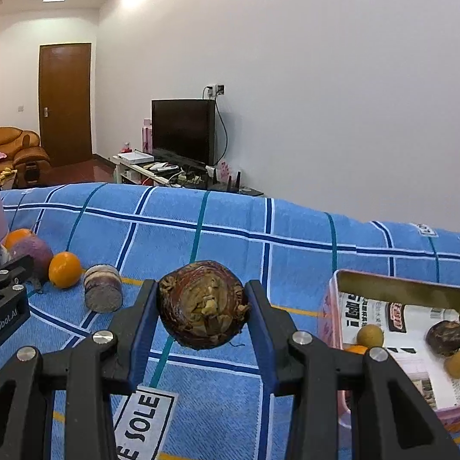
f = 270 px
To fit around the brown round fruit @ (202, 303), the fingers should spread 37 millimetres.
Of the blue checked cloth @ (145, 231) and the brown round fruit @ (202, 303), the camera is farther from the blue checked cloth.
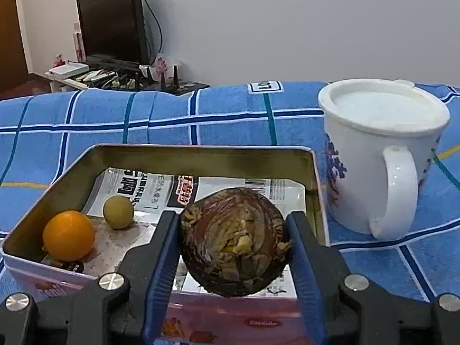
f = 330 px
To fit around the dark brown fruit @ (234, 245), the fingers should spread 37 millimetres.
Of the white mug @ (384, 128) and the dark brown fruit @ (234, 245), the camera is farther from the white mug.
